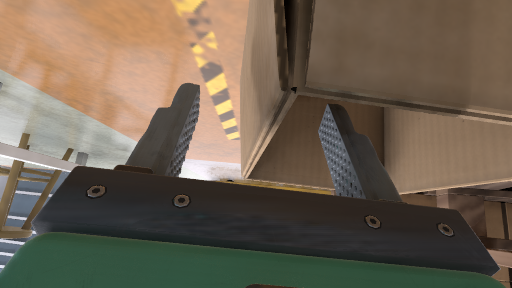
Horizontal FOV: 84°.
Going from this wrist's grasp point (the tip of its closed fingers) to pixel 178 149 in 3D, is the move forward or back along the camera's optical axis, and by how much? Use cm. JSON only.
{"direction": "back", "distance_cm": 5.2}

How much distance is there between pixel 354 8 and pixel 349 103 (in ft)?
0.797

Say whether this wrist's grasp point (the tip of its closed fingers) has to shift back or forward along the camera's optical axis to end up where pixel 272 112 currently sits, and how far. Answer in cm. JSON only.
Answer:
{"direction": "back", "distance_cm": 5.9}

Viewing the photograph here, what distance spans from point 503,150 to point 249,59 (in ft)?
0.536

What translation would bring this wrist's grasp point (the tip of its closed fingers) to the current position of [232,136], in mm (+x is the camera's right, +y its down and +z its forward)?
(-82, -5, 789)

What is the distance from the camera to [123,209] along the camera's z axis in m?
0.067

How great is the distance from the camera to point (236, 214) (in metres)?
0.071

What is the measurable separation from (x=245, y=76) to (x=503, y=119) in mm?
164

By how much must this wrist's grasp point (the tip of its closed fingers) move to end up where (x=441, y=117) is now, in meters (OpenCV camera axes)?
(0.144, -0.001, 0.063)

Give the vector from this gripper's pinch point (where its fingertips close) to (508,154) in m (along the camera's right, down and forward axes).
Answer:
(0.145, 0.026, 0.004)

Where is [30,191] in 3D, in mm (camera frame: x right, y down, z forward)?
(-2220, 468, 2805)

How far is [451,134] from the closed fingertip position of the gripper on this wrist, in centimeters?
15.2

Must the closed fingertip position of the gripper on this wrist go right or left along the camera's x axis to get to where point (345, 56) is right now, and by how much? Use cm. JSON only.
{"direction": "right", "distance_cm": 2.2}

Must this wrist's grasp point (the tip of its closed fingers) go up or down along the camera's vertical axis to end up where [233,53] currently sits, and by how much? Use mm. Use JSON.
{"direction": "up", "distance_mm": 129}

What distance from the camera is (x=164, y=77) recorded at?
58.0 centimetres

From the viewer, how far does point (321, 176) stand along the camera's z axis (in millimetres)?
290

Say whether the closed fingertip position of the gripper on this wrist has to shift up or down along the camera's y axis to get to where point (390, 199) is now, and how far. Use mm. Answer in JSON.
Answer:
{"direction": "down", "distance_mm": 40}

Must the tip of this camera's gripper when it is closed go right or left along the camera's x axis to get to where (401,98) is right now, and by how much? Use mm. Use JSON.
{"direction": "right", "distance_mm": 39}

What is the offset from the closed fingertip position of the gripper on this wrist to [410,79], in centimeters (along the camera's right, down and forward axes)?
(4.2, 0.1, -8.0)

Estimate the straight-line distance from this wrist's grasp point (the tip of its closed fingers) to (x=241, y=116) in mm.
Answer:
110
